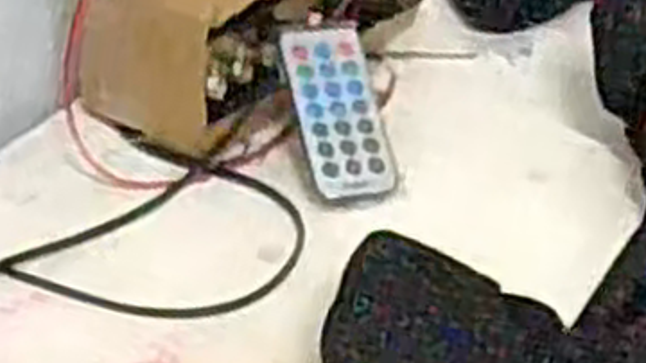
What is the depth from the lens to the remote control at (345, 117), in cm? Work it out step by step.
Edge pixels: (314, 28), (362, 205)
Actual size across the line of sight ≈ 8.3 cm
Size in pixels = √((362 − 314)² + (205 − 28)²) = 183 px
Focal length ≈ 1340 px
Depth = focal length × actual size ÷ size in pixels = 1340 × 8.3 ÷ 183 = 60.8 cm
